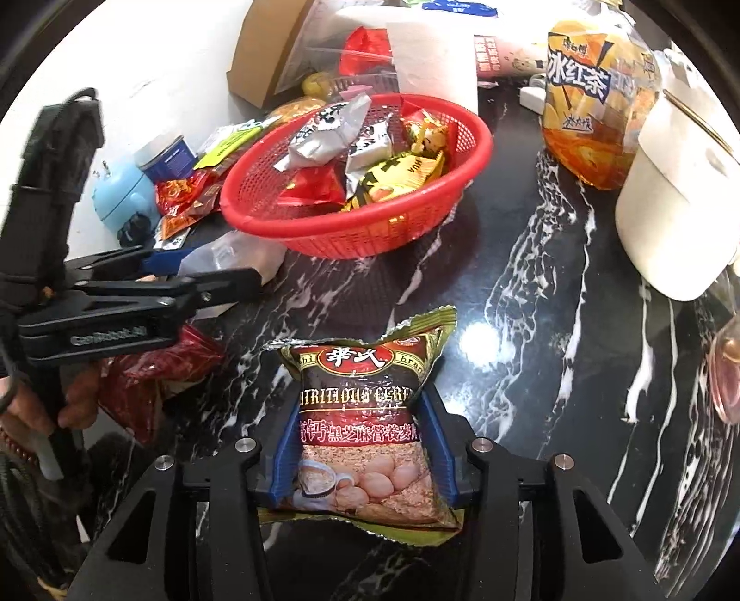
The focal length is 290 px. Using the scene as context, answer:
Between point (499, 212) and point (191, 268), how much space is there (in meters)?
0.209

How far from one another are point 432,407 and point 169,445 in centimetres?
17.3

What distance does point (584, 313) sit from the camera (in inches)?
5.00

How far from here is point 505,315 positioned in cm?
13.9

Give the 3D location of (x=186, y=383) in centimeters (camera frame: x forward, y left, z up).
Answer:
(15.3, 11.4, -4.3)

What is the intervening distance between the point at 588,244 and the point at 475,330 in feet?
0.365

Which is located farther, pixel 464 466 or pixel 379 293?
pixel 379 293

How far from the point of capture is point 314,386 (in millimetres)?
98

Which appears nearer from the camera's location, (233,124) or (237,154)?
(237,154)

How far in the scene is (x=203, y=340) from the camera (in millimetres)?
145

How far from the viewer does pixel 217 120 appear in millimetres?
355

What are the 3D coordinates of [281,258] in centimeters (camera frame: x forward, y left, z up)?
(17.0, 5.2, 3.6)

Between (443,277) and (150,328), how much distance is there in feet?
0.495

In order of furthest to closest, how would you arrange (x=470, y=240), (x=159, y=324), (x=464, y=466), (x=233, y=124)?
1. (x=233, y=124)
2. (x=470, y=240)
3. (x=159, y=324)
4. (x=464, y=466)

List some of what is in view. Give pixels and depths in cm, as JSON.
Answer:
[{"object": "basket", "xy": [324, 234], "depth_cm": 11.9}]

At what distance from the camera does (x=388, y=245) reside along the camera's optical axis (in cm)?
15.2

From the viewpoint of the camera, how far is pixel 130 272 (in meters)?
0.142

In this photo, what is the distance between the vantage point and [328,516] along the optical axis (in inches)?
3.18
